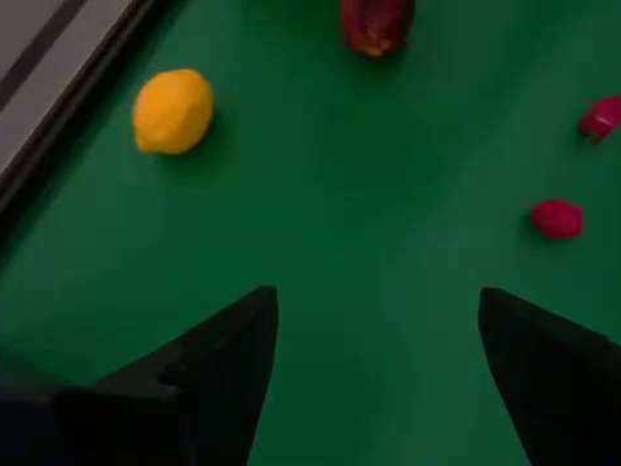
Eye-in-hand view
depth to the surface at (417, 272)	30.9 cm
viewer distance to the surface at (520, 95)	34.6 cm
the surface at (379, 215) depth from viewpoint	32.5 cm
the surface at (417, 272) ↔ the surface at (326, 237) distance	7.4 cm
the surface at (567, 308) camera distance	29.0 cm
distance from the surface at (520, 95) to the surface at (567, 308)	18.3 cm
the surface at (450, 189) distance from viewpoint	32.6 cm
